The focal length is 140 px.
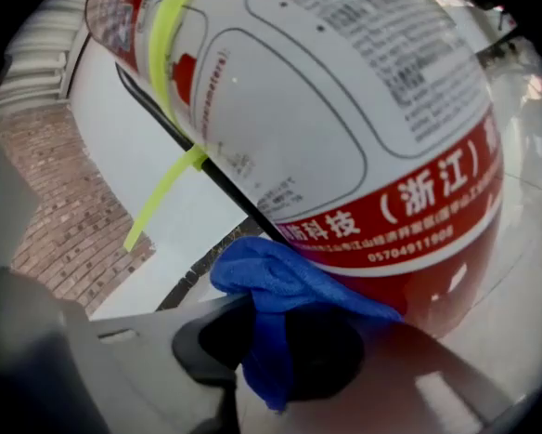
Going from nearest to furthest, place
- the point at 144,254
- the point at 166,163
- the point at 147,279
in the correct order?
the point at 166,163 < the point at 147,279 < the point at 144,254

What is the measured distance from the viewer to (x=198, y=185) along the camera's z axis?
1.912ft

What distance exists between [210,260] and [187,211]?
0.304 meters

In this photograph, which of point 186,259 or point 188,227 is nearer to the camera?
point 188,227

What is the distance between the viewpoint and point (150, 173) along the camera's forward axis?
0.606m

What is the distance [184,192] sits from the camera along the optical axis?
615mm

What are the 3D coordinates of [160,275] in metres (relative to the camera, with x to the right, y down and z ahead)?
(-0.713, 0.364, 0.719)

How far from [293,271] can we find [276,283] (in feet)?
0.043

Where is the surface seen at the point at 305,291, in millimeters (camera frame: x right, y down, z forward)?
(21, 46, 78)

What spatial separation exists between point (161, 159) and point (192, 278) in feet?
2.366

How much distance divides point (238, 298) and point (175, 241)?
0.891 m

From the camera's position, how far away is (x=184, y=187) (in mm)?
603

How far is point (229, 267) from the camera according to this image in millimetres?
95

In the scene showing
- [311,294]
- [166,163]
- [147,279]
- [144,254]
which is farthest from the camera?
[144,254]

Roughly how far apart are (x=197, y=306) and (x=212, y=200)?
0.584 meters

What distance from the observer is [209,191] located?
582 millimetres

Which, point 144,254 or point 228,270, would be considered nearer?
point 228,270

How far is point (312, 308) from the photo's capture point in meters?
0.070

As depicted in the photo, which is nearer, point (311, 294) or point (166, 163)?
point (311, 294)

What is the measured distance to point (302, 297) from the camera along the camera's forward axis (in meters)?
0.078

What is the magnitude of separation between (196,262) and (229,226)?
1.320ft

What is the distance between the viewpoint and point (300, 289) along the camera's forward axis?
0.079 m

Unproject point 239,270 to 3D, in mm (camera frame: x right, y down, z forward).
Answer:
(-21, 37, 91)
